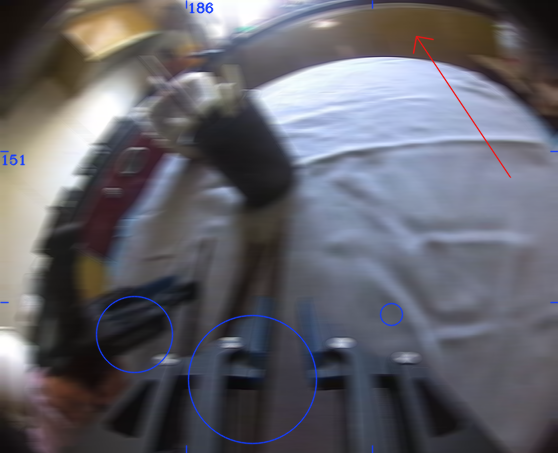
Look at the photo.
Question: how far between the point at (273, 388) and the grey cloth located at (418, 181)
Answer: 8.3 in

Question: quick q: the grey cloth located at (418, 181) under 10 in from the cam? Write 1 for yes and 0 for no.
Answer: 1

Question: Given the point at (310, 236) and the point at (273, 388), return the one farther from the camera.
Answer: The point at (310, 236)

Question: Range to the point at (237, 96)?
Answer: 6.9 in

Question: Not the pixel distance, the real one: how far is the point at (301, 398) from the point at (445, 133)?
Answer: 11.3 in

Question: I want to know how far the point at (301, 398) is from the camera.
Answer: 4.9 in

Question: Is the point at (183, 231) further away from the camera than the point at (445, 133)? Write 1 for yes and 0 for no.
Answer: 1

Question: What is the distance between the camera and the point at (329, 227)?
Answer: 7.1 in

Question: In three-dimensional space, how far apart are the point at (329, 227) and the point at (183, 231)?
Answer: 8.2 in

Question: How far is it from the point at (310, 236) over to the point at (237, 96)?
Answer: 6.3 in

